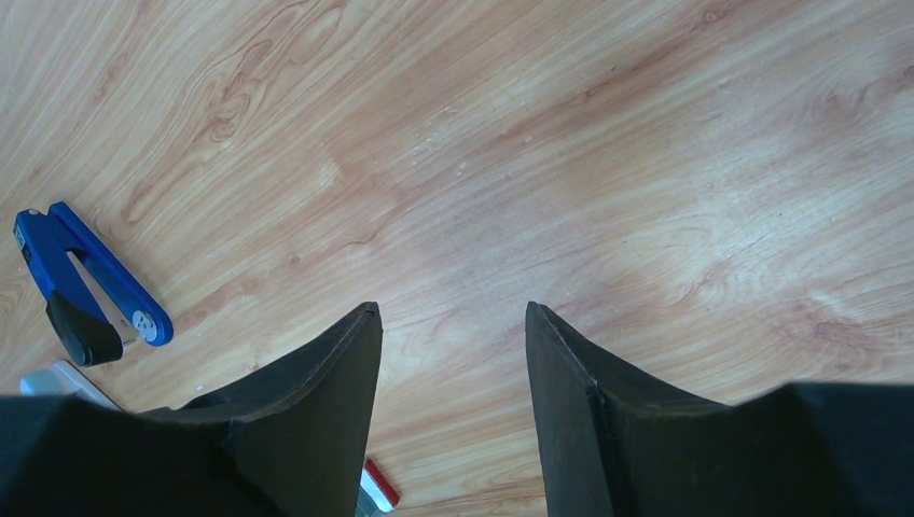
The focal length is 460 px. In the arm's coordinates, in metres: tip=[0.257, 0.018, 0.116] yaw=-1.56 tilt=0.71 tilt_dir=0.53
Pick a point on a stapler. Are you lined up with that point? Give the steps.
Stapler: pixel (55, 236)
Spot straight below the gripper: (522, 239)
Offset right in the image ≈ -0.377 m
Offset up in the image ≈ -0.023 m
Image right, in the arm's axes = (cos(yaw), sin(yaw)) = (cos(-1.56), sin(-1.56)) = (0.011, -1.000)
Image up, in the arm's axes = (-sin(yaw), cos(yaw)) = (1.000, 0.011)
Move = offset right × image right + offset up × image up = -0.377 × (0.011, -1.000) + (-0.023) × (1.000, 0.011) = (-0.027, 0.377) m
Target = tip + move = (0.257, 0.018) + (-0.027, 0.377) = (0.230, 0.395) m
Length of the move = √((-0.027)² + 0.377²) = 0.378 m
Lined up (within 0.02 m)? 0.378 ≥ 0.02, so no
